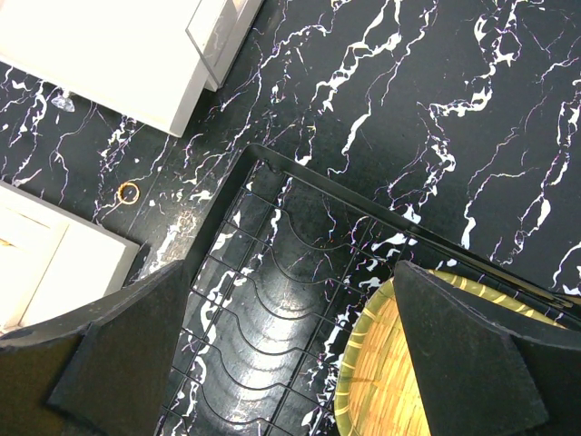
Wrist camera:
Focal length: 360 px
Query: At what distance from the camera does point (323, 291) appear?
(1) 992 millimeters (2) 347 millimeters (3) 587 millimeters (4) 1676 millimeters
Result: (2)
Query: Camera-to-point (448, 153) range?
(1) 351 millimeters (2) 221 millimeters
Result: (1)
Query: Is point (133, 274) nearer the camera than point (497, 295) is?
(1) No (2) Yes
Result: (1)
Query: 100 millimeters — is point (46, 19) closer than that to the camera?
(1) Yes (2) No
Result: (2)
Query: Q: distance between point (323, 291) and point (136, 397)?
(1) 26 millimeters (2) 56 millimeters (3) 121 millimeters (4) 259 millimeters
Result: (4)
Query: Is it the case that point (178, 241) is closer to the camera than point (136, 397)?
(1) No (2) Yes
Result: (1)
Query: how far apart point (46, 19) and point (497, 295)
(1) 488 millimeters (2) 1071 millimeters (3) 2350 millimeters (4) 223 millimeters
Result: (1)
